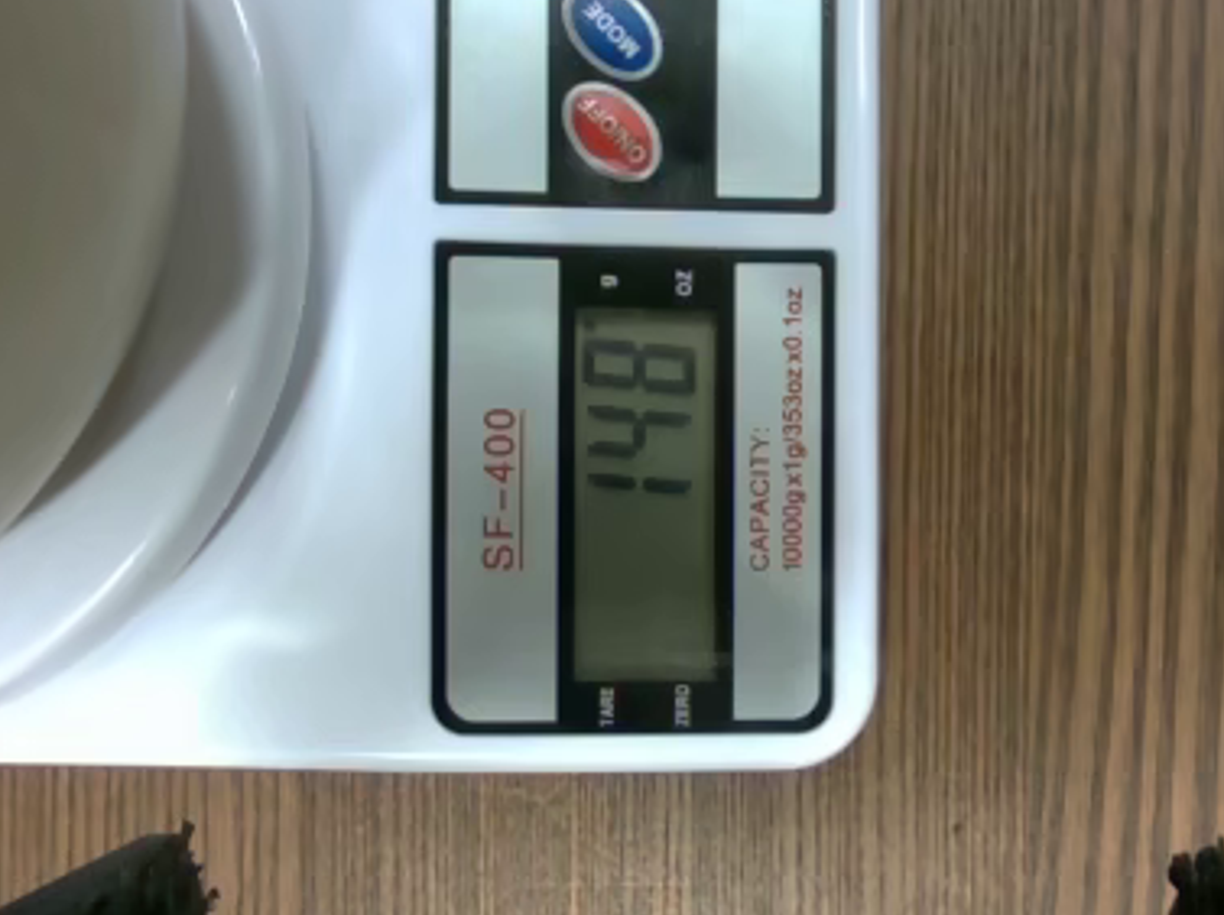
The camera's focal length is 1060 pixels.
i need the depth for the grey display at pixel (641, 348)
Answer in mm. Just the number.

147

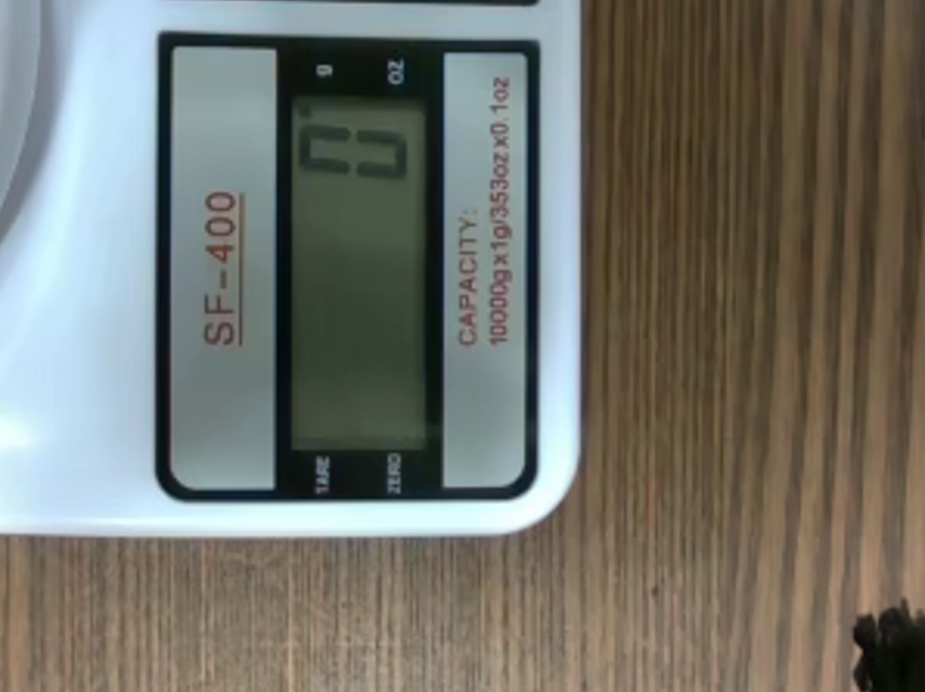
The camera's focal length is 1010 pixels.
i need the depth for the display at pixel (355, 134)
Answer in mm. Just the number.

148

